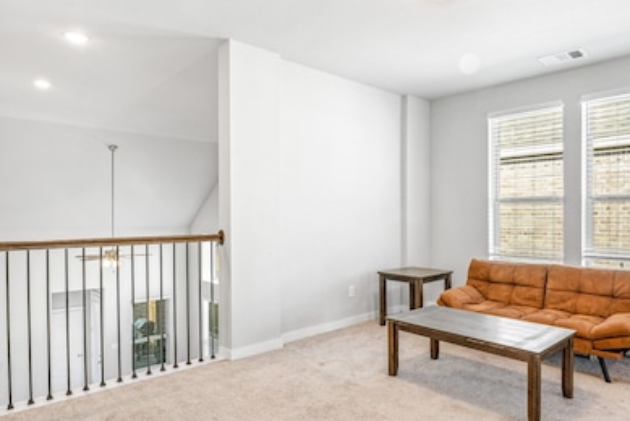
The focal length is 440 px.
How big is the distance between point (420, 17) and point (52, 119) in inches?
192

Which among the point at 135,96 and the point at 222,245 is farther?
the point at 135,96

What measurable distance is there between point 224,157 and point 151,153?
3.31 meters

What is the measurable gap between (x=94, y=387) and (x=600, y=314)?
12.9ft

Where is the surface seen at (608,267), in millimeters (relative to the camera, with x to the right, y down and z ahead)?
(2878, 564, 3923)

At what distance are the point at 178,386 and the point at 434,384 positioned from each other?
6.06 ft

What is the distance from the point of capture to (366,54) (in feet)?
13.7

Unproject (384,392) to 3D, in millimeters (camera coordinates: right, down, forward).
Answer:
(497, 1262, 3007)

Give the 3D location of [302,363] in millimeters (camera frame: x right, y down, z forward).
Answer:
(-80, 1278, 3746)

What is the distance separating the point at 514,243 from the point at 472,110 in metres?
1.71

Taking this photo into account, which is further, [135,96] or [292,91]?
[135,96]

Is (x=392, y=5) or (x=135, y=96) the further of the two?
(x=135, y=96)

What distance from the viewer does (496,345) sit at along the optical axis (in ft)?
8.47

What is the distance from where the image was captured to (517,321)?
305 centimetres

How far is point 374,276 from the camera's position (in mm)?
5269

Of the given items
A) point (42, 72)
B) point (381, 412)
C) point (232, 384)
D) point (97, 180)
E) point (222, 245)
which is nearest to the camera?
point (381, 412)

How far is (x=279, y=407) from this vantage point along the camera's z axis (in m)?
2.91

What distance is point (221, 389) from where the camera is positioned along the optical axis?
10.8 ft

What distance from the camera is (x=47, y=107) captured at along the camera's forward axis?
582 cm

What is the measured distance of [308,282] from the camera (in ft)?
15.4

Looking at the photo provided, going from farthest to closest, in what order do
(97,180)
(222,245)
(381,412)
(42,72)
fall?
(97,180), (42,72), (222,245), (381,412)

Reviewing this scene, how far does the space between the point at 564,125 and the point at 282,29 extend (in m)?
2.94

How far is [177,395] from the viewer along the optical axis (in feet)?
10.5
